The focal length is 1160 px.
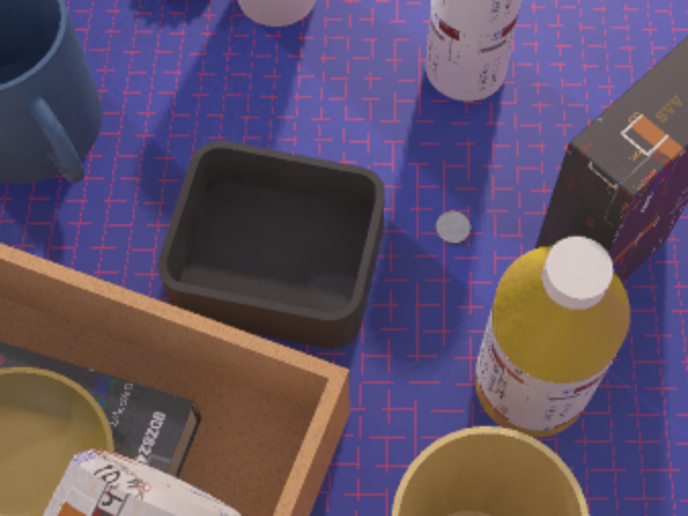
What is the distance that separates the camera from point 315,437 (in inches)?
22.59

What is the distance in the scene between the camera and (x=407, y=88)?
2.432 feet

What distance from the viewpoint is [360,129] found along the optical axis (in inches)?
28.71

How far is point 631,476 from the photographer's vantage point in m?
0.639

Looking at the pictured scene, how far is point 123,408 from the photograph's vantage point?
0.621m

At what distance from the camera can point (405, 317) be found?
2.225 feet

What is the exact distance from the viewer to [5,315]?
2.228ft
